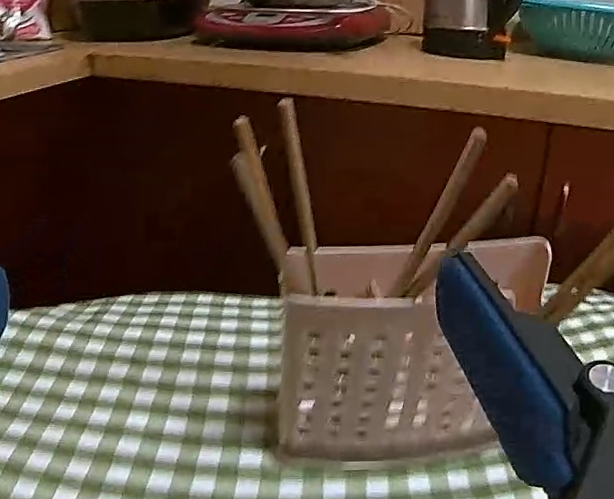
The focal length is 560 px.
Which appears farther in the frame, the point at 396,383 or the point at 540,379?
the point at 396,383

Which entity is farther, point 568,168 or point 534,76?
point 534,76

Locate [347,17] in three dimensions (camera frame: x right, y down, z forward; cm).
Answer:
(7.2, -37.2, 85.6)

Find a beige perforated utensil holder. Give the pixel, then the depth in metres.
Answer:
(368, 379), 0.341 metres

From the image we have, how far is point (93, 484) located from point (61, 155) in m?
0.640

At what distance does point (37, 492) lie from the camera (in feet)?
1.063

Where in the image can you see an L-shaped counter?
(406, 67)

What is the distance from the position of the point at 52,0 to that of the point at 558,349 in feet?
4.069

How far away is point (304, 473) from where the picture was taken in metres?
0.373

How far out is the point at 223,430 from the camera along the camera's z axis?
1.330 ft

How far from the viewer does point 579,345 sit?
0.496 metres

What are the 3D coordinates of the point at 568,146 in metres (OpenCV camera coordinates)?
(0.340, -0.114, 0.662)

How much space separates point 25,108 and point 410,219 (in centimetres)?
58.6

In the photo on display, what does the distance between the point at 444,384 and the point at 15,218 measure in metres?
0.682

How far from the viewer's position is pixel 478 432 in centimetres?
37.7

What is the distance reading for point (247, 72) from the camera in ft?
2.480

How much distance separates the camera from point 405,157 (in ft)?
2.435

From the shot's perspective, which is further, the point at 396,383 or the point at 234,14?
the point at 234,14

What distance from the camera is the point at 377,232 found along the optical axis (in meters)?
0.803
